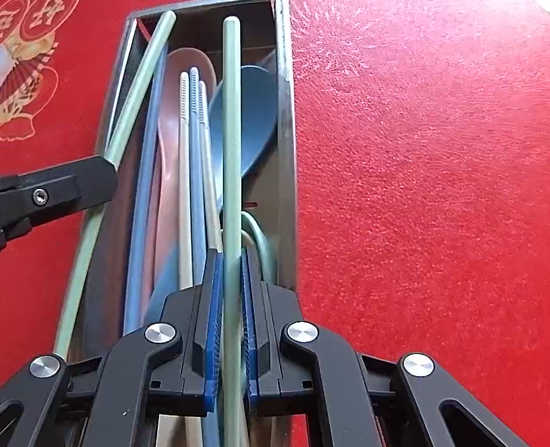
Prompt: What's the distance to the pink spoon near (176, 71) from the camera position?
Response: 18.8cm

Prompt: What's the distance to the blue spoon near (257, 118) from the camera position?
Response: 18.3cm

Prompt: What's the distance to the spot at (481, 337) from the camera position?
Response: 15.9cm

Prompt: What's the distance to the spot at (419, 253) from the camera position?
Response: 17.3cm

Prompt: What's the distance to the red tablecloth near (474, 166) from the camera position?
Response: 18.0cm

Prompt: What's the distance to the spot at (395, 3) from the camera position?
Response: 21.1cm

